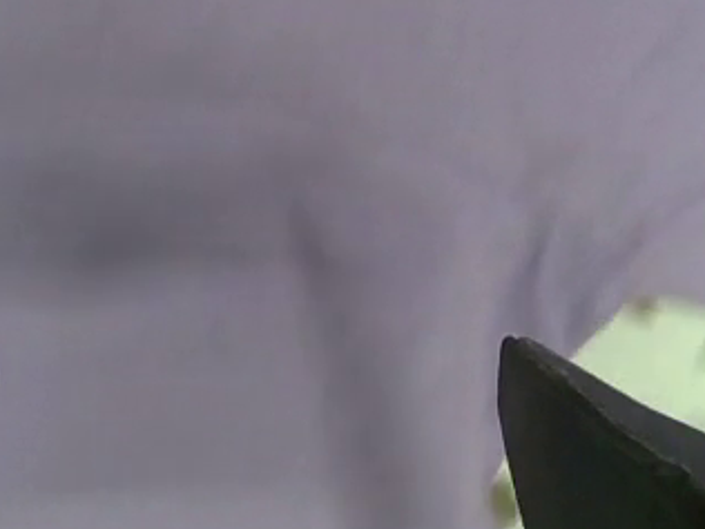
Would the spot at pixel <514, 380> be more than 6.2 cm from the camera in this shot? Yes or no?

yes

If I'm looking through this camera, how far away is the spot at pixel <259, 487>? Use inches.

approximately 9 in

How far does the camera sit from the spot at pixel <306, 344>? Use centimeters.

approximately 22 cm

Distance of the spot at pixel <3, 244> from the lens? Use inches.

approximately 8 in

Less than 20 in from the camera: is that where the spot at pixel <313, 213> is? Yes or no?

yes

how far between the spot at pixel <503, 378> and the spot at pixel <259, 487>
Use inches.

approximately 4 in

